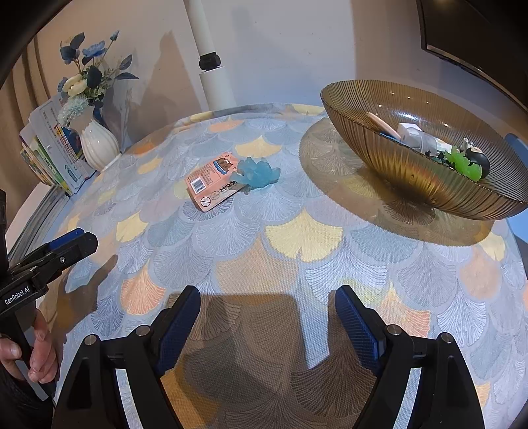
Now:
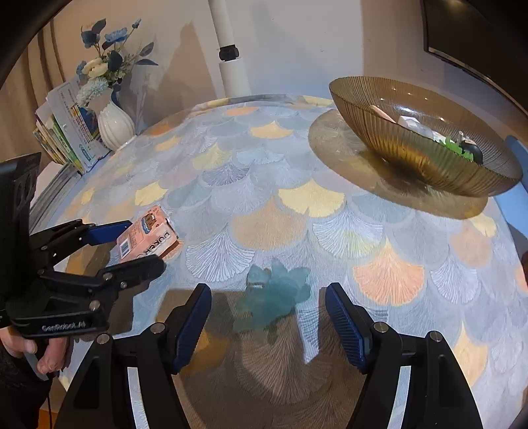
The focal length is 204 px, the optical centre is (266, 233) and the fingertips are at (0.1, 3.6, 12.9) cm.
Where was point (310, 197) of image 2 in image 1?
[303, 235]
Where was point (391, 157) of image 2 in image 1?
[393, 179]
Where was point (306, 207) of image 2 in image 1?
[298, 248]
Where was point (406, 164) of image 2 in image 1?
[409, 187]
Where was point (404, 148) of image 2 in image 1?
[406, 169]
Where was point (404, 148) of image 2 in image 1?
[406, 170]
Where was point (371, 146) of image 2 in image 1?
[370, 164]
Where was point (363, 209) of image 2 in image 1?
[364, 247]
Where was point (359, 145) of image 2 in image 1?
[356, 161]
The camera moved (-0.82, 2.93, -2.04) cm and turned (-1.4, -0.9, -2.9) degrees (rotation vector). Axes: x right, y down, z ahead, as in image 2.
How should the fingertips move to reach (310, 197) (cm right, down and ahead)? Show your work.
Same point in image 1: (303, 235)
Lens distortion: small
With the camera's turn undone = (303, 235) rotated by (1.4, 0.9, 2.9) degrees = (306, 232)
Shift in y = 232 - 197 = 35 px
Pixels from centre = 232 - 233 = -1 px
Depth = (focal length * move down - pixels from centre * move ahead) / shift = (204 * 2.93 - (-1) * (-2.04)) / 35 = (597.72 - 2.04) / 35 = 595.68 / 35 = 17.0 cm
Right of the camera = (x - centre x) * depth / focal length = (310 - 266) * 17.0 / 204 = 3.7 cm
Down from the camera = (y - centre y) * depth / focal length = (197 - 233) * 17.0 / 204 = -3.0 cm
Offset = (right, down, depth) - fingertips = (3.7, -3.0, 17.0) - (0.1, 3.6, 12.9) = (3.6, -6.6, 4.1) cm
Would closing now pinch that exact spot? no
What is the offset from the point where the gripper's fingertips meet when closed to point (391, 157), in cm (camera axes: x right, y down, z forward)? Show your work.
Same point in image 1: (393, 179)
Lens distortion: too large to triangulate
Depth ≈ 14.7 cm
Right of the camera ≈ 11.1 cm
Down from the camera ≈ -6.7 cm
Offset = (right, down, depth) - fingertips = (11.1, -6.7, 14.7) - (0.1, 3.6, 12.9) = (11.0, -10.3, 1.8) cm
Would closing now pinch that exact spot? no
